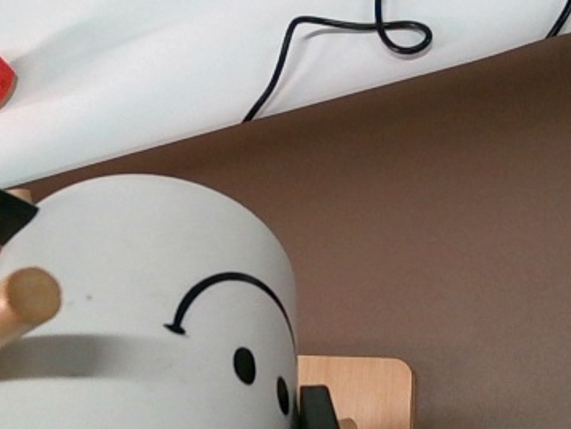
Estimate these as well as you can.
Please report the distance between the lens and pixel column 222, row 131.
21.5 inches
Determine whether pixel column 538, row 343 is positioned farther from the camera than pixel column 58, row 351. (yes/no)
yes
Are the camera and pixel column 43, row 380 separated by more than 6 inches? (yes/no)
no
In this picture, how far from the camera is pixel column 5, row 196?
6.0 inches
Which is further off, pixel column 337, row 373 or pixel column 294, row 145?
pixel column 294, row 145
